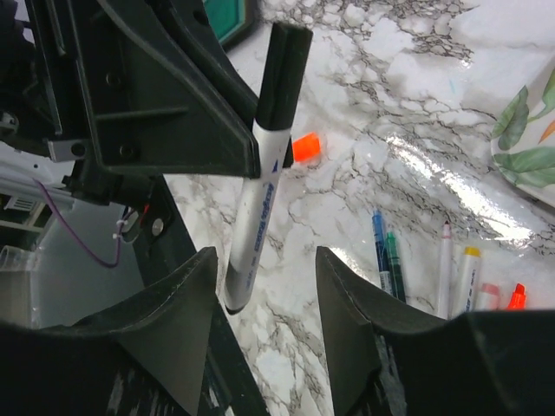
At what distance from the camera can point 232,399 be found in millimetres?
380

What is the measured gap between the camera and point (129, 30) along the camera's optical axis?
121 millimetres

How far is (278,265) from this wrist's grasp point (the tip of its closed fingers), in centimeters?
24.2

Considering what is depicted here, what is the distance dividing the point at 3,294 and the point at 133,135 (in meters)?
0.957

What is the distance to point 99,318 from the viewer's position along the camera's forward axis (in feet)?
0.248

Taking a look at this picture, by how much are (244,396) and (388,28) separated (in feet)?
1.430

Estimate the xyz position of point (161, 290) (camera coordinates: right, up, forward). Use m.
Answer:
(-0.033, -0.023, 0.096)

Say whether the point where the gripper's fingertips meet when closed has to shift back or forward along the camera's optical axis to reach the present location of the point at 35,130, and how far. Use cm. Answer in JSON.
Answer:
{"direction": "forward", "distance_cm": 8.5}

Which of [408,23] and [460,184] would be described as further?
[408,23]

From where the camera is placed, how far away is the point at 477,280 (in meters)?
0.259

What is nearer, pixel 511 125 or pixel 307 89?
pixel 511 125

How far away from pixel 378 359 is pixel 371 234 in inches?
11.11

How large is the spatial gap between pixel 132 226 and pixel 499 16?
59.7cm

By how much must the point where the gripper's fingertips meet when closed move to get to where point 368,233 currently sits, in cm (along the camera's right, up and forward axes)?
(9.1, -0.3, 17.9)

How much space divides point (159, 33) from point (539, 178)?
10.65 inches

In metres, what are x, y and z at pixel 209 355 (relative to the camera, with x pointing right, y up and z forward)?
(-0.087, -0.180, 0.419)

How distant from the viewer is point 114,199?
21.77 inches

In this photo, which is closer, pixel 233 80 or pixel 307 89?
pixel 233 80

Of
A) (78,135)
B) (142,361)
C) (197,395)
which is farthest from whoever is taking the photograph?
(78,135)

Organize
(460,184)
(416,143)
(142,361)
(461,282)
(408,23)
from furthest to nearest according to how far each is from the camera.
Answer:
(408,23) → (416,143) → (460,184) → (461,282) → (142,361)

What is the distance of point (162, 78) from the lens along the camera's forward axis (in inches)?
5.07

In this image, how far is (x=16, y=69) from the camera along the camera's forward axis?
197 millimetres

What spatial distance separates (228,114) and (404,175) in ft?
0.802

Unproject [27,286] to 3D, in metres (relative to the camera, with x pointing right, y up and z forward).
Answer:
(-0.655, -0.199, 0.872)

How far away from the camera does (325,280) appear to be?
113mm

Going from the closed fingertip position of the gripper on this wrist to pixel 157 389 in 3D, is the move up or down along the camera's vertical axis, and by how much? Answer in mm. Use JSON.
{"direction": "down", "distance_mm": 21}

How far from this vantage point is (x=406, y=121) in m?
0.332
